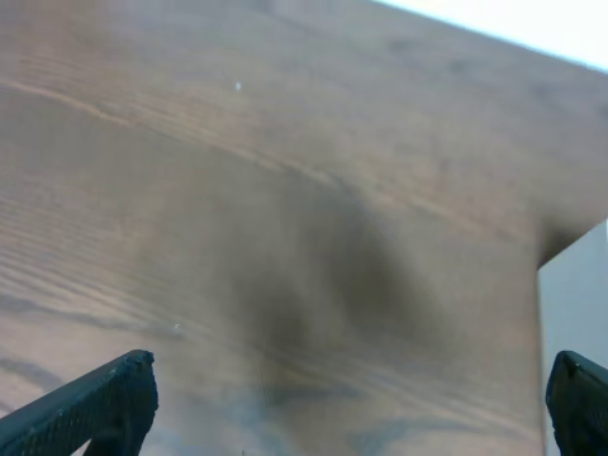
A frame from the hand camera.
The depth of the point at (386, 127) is 0.46 m.
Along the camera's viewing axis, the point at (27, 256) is 0.35 m out.
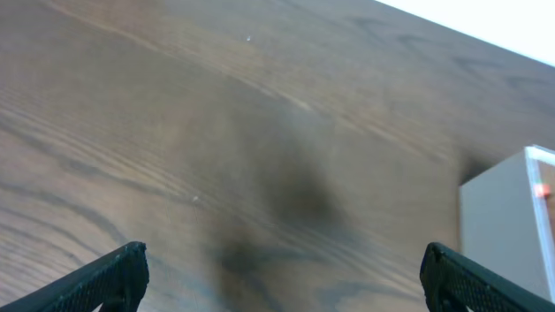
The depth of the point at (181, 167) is 0.32 m.
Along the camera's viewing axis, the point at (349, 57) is 0.47 m out.
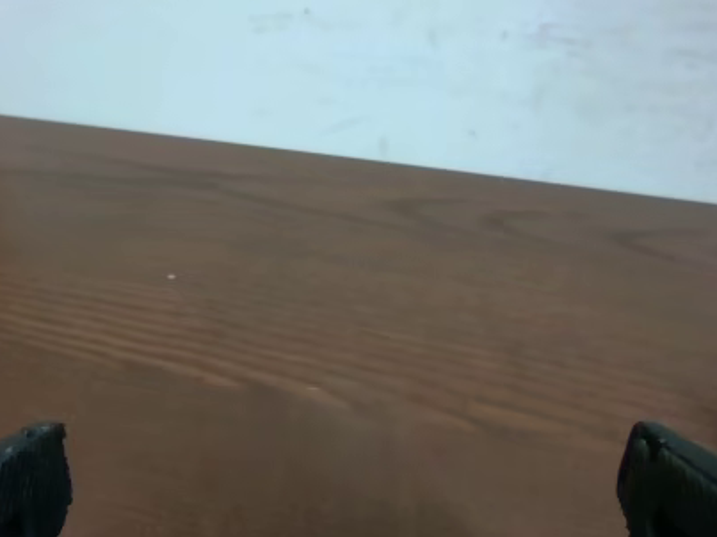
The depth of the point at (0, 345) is 0.34 m.
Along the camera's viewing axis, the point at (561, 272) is 0.46 m out.
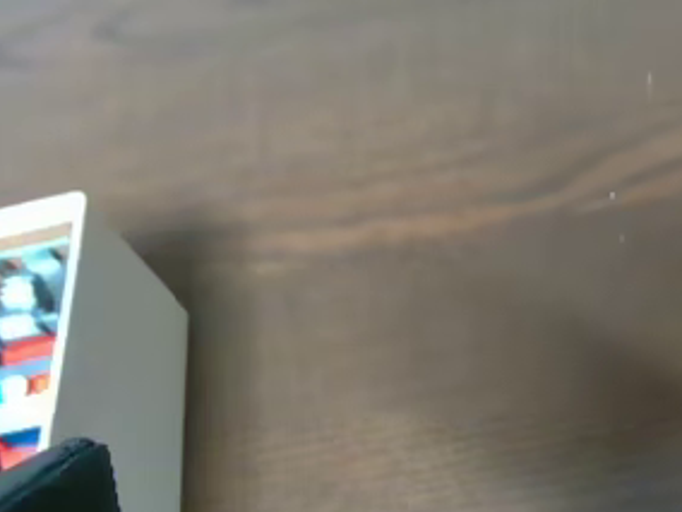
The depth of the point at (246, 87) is 0.51 m.
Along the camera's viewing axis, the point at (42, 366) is 0.34 m out.
